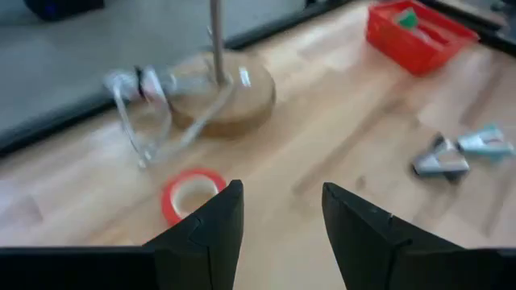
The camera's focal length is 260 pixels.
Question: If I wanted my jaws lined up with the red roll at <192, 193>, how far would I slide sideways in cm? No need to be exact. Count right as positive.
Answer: -8

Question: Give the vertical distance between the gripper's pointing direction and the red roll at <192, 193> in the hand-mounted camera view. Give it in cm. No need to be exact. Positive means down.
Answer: 8

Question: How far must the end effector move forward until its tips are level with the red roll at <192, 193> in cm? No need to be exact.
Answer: 14

